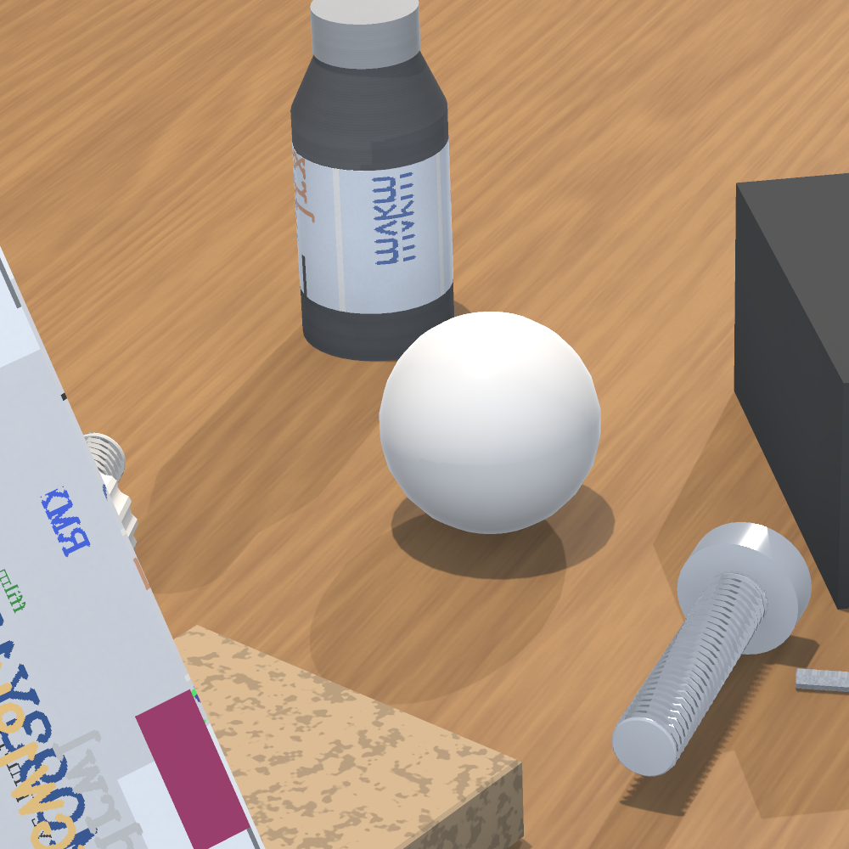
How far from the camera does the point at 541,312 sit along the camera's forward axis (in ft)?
3.301

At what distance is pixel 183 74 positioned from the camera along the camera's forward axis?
3.858 feet

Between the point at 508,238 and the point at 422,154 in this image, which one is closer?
the point at 422,154

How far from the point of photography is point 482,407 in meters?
0.859

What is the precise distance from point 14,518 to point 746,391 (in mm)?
500

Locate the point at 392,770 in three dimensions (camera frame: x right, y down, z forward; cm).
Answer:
(-0.7, 7.6, 76.0)

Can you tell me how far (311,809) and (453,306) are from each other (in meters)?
0.278

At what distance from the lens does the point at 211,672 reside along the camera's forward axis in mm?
798

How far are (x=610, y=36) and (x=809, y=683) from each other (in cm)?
42.2

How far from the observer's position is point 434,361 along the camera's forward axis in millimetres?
868

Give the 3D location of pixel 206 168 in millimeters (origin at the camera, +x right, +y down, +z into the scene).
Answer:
(-69, -82, 1105)

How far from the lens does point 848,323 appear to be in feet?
2.799

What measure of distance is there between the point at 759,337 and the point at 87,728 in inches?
18.69

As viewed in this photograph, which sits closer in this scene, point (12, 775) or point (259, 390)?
point (12, 775)

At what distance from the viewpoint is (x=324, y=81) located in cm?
95.3

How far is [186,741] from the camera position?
0.471 metres

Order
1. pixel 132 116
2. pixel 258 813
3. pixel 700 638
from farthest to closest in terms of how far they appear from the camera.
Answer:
pixel 132 116 > pixel 700 638 > pixel 258 813
